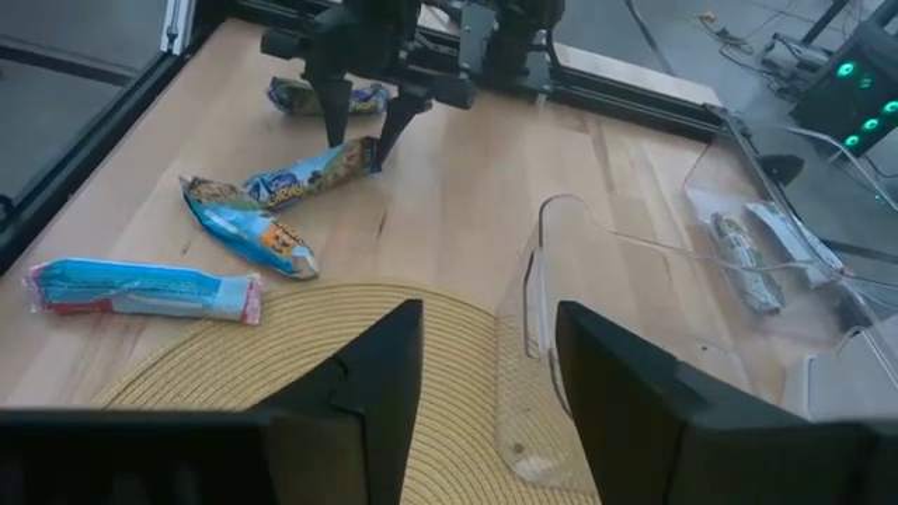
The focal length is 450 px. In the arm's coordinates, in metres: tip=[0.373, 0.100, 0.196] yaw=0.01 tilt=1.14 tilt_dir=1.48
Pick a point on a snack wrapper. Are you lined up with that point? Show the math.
Snack wrapper: pixel (250, 232)
Spot straight below the gripper: below the image
Offset right in the image ≈ -0.120 m
Offset up in the image ≈ 0.175 m
Image right, in the arm's axes = (cos(yaw), sin(yaw)) = (cos(0.01), sin(0.01)) = (1.000, 0.010)
Image up, in the arm's axes = (-sin(yaw), cos(yaw)) = (-0.010, 1.000)
Move = offset right × image right + offset up × image up = -0.120 × (1.000, 0.010) + 0.175 × (-0.010, 1.000) = (-0.122, 0.174) m
Target = tip + move = (0.373, 0.100) + (-0.122, 0.174) = (0.251, 0.274) m
Length of the move = √((-0.122)² + 0.174²) = 0.213 m
Lined up (within 0.02 m)? 0.213 ≥ 0.02, so no
